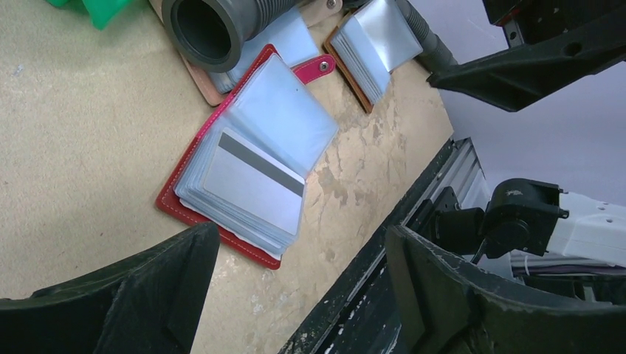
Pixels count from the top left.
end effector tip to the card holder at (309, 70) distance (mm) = 210
